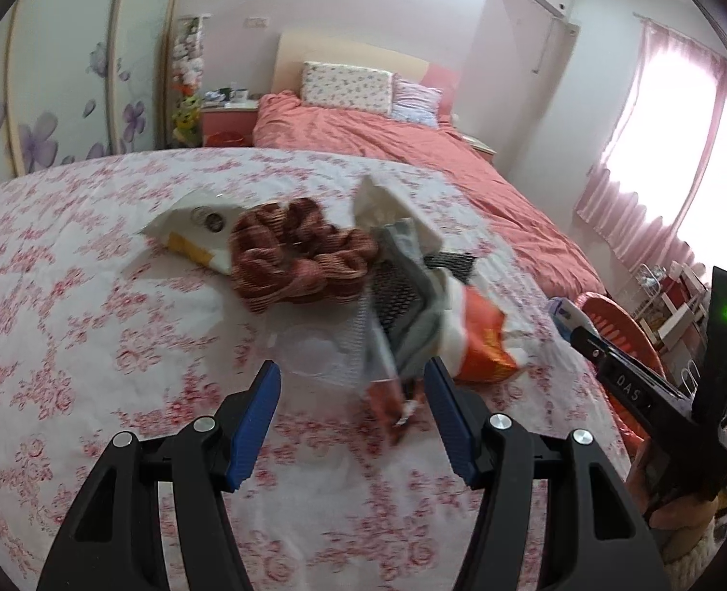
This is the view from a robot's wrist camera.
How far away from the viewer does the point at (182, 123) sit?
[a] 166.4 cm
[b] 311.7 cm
[a] 166.4 cm
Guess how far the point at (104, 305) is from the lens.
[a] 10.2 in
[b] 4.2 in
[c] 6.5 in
[c] 6.5 in
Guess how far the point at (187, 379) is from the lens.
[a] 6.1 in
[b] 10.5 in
[a] 6.1 in
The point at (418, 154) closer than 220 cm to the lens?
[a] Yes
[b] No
[a] Yes
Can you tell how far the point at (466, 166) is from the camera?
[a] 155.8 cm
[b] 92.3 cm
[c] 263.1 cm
[a] 155.8 cm
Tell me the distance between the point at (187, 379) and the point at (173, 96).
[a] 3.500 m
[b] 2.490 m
[b] 2.490 m
